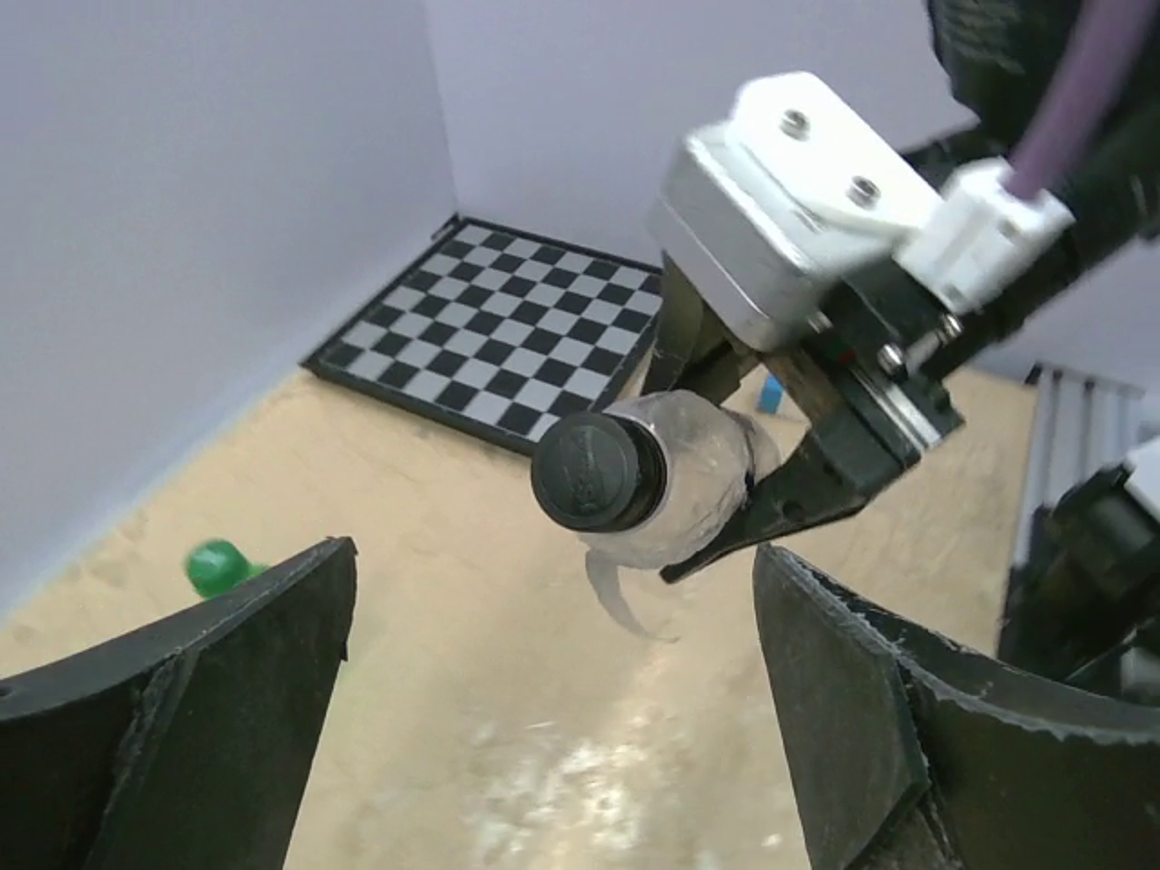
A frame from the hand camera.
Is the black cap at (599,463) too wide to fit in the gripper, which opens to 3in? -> no
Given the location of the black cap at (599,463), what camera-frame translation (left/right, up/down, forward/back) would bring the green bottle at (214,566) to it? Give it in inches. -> 8.6 right; 2.6 up; 9.2 back
